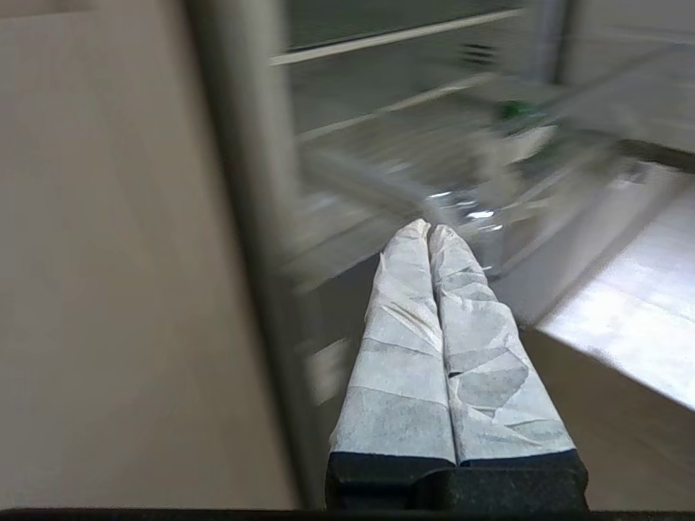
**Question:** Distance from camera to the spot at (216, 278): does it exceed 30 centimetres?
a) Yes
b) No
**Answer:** a)

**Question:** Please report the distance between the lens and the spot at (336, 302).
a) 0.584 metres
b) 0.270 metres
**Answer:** a)

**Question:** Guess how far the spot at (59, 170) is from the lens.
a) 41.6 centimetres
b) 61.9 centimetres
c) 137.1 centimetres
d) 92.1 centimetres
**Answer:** a)

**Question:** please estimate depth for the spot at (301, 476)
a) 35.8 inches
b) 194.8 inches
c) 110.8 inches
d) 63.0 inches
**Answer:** a)

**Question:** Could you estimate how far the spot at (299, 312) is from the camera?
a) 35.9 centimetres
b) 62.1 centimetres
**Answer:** b)

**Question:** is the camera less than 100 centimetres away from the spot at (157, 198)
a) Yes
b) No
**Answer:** a)

